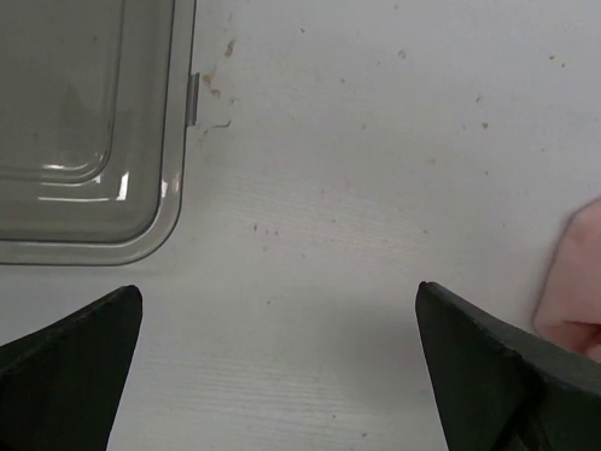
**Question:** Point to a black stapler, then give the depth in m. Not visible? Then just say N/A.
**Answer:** N/A

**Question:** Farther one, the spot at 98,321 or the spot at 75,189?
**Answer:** spot at 75,189

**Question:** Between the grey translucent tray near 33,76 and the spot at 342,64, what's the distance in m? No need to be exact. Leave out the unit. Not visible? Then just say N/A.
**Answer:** 0.25

